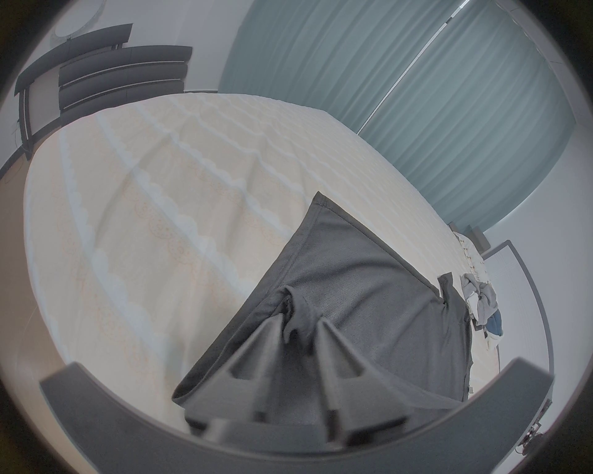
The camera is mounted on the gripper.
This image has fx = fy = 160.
- depth diff the point at (x=214, y=198) - the point at (x=193, y=311): 6.0 centimetres.
- depth diff the point at (x=419, y=334) - the point at (x=166, y=225): 6.7 centimetres.
- the point at (x=166, y=225) to the point at (x=419, y=334) dist: 34.7 centimetres.
- distance camera to the point at (x=159, y=234): 10.9 centimetres.
